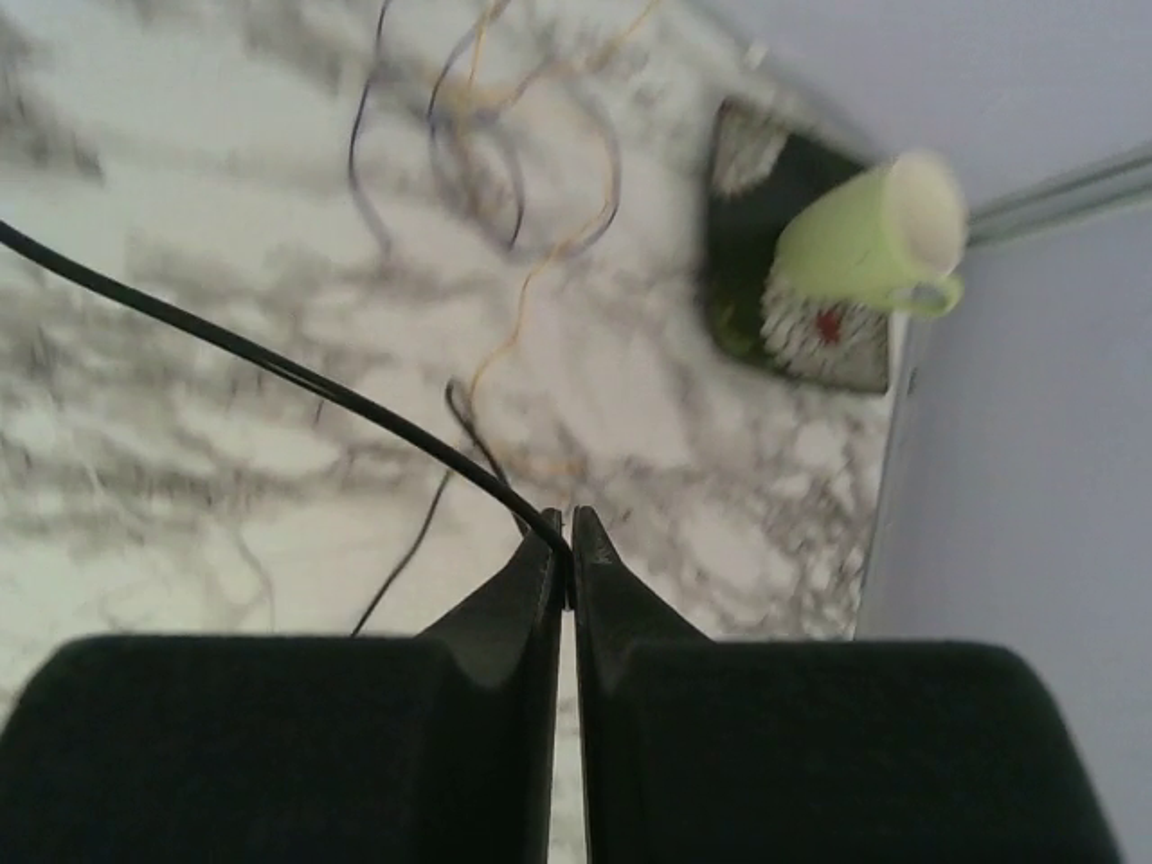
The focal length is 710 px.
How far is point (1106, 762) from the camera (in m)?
0.459
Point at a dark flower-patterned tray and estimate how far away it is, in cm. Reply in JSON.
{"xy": [769, 170], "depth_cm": 53.1}
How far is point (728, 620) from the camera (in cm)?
48.8
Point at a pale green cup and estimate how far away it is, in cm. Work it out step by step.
Pixel: (882, 242)
Edges: (799, 215), (965, 240)
Span in pixels = √((965 − 799)² + (240 − 215)²) = 168 px
True span ≈ 11.1 cm
Depth = focal length × true span / span in pixels = 710 × 11.1 / 168 = 46.9 cm
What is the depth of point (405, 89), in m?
0.399
